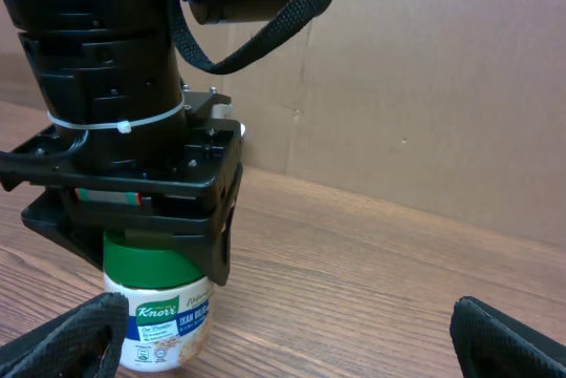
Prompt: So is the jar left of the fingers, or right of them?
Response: Pretty sure it's left.

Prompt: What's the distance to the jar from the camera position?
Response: It's 18.7 cm away.

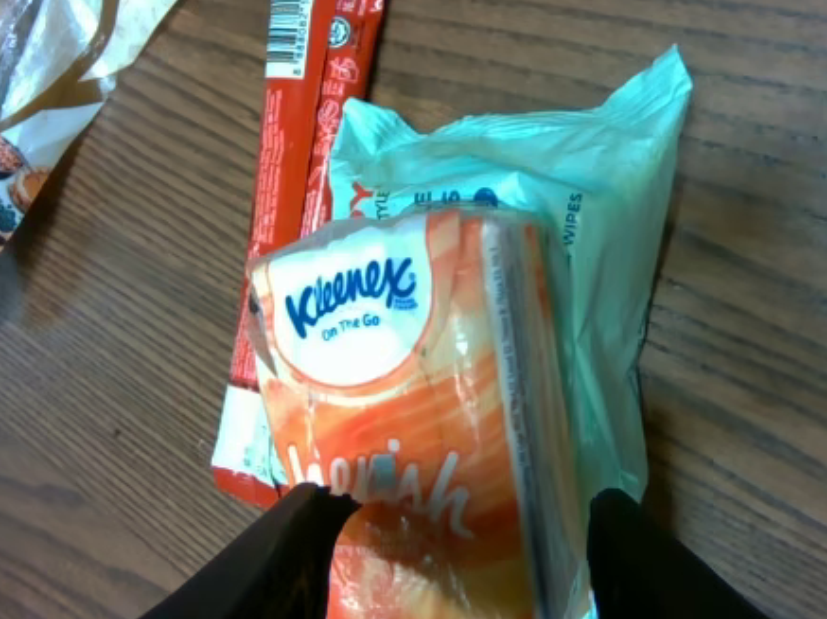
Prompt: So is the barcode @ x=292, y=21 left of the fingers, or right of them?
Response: Pretty sure it's left.

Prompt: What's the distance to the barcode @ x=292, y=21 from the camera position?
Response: It's 15.5 cm away.

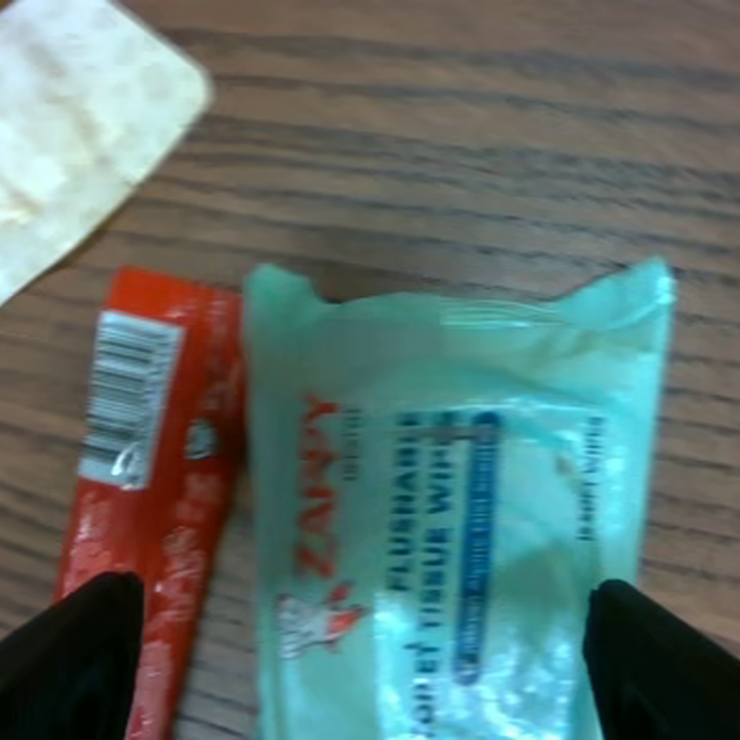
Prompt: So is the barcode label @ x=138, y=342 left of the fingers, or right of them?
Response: Pretty sure it's left.

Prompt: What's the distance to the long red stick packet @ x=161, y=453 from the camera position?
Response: It's 12.8 cm away.

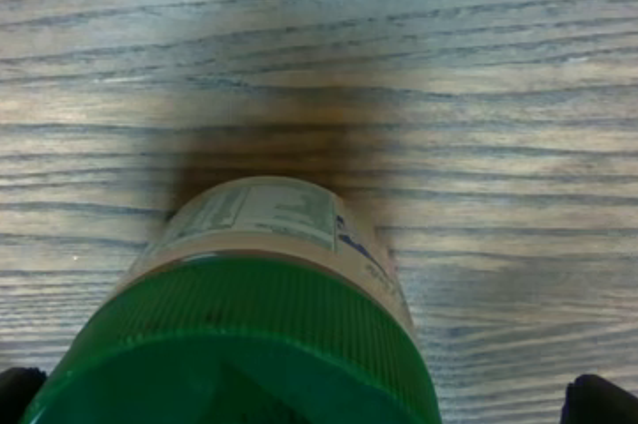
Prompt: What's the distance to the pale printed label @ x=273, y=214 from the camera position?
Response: It's 11.3 cm away.

